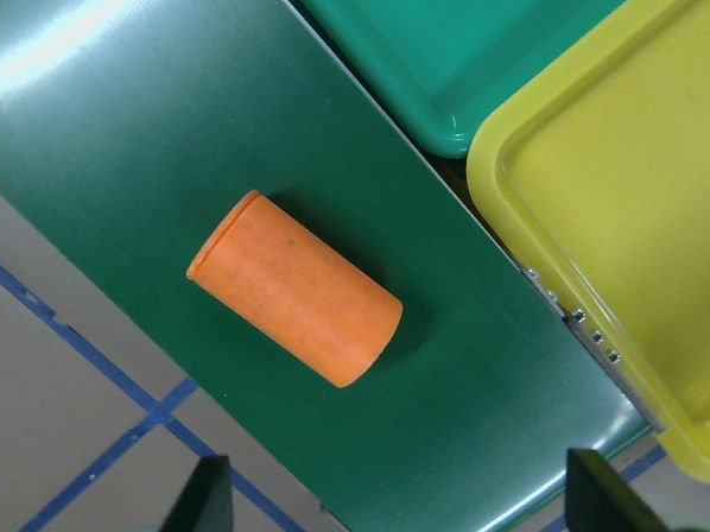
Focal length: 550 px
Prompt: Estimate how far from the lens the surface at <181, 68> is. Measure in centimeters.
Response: 22.9

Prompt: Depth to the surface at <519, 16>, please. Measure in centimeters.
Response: 28.5

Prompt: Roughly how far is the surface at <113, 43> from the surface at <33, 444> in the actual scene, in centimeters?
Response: 27.2

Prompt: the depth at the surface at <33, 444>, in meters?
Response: 0.361

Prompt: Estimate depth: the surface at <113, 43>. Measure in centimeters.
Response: 22.7

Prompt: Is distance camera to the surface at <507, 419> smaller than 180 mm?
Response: No

